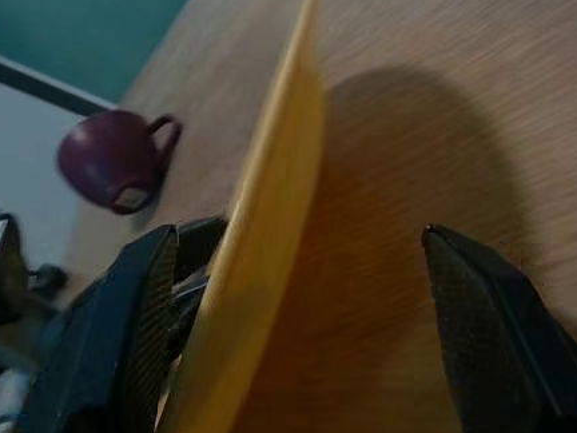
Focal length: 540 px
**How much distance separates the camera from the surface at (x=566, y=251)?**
11.6 cm.

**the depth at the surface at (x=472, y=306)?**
8.9 cm.

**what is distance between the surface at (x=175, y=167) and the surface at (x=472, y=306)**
36.1 cm.

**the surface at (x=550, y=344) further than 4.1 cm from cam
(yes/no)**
Yes.

